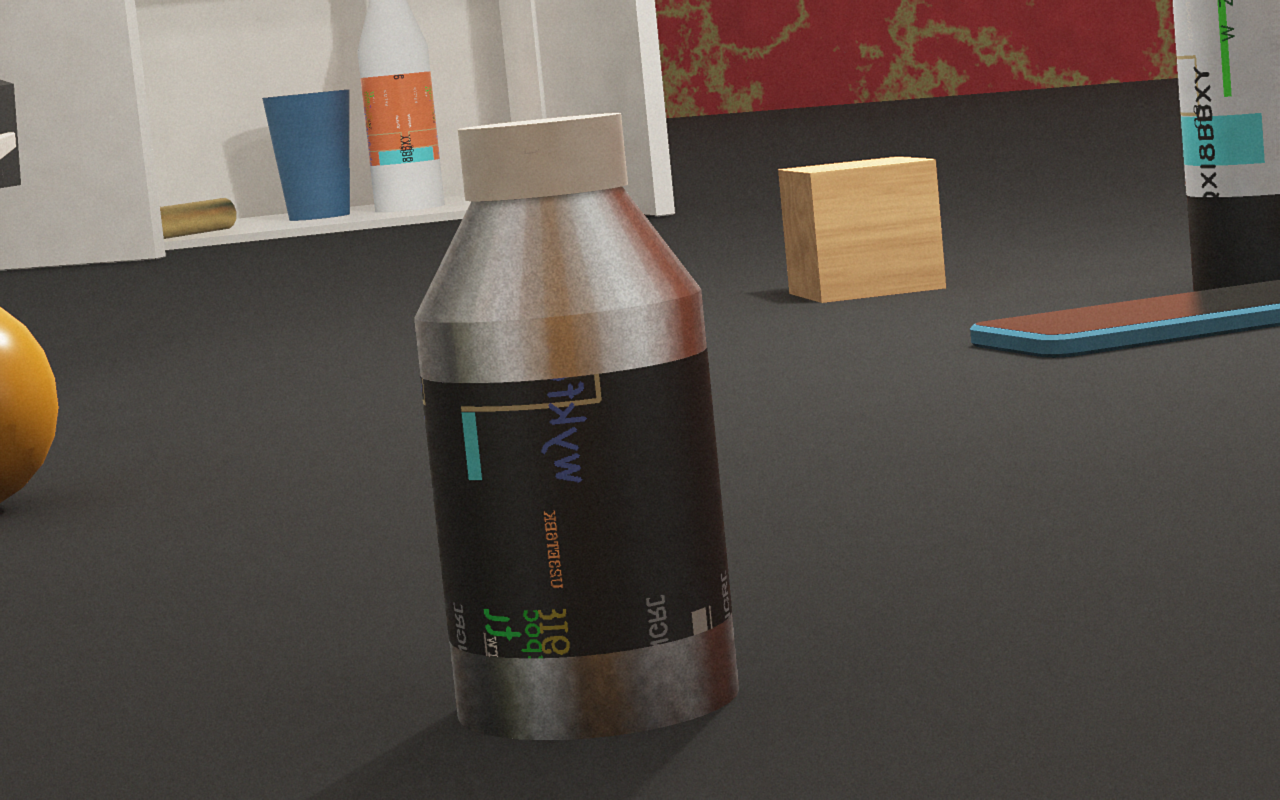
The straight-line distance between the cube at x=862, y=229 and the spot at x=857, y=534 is 22.3 inches.
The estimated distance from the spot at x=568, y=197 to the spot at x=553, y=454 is 1.8 inches.
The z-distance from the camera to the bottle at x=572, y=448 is 18.1 inches.
